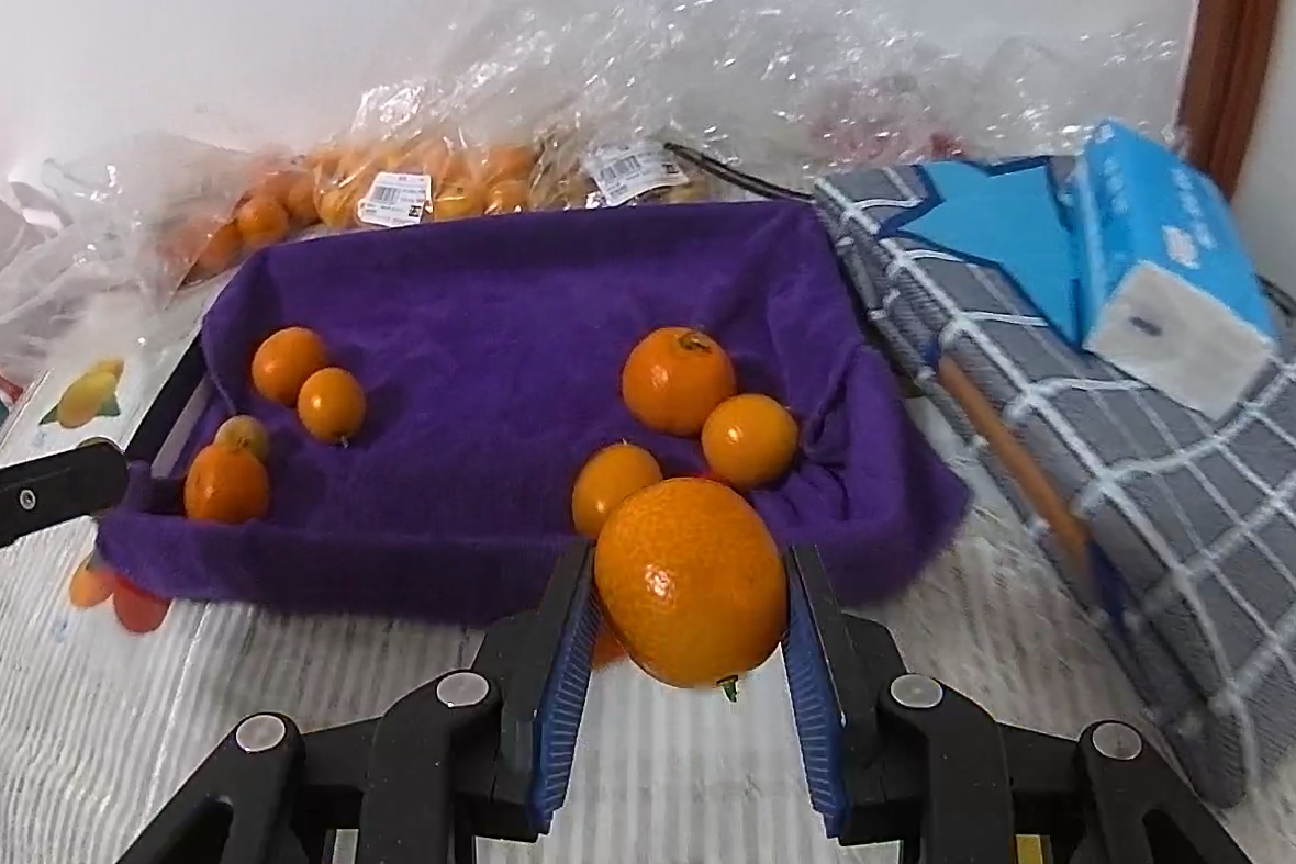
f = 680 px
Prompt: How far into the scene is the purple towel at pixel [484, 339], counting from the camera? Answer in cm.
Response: About 32.0 centimeters.

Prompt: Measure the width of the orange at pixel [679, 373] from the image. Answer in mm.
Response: The orange at pixel [679, 373]: about 37 millimeters.

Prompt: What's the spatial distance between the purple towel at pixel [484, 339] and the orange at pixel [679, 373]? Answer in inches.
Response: roughly 4.8 inches

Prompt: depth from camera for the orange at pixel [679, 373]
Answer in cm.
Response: Close to 24.7 centimeters.

